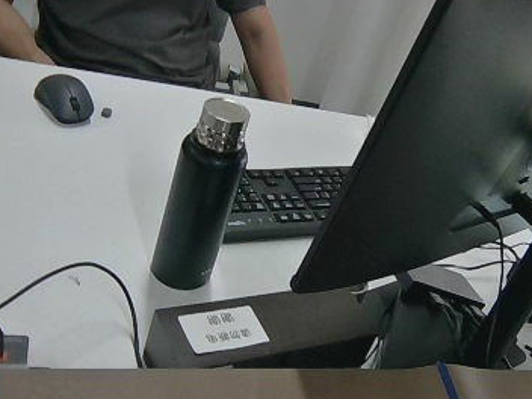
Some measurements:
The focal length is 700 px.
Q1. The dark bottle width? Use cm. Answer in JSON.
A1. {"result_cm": 6.6}

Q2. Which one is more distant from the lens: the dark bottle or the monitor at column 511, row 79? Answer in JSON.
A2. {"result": "dark bottle"}

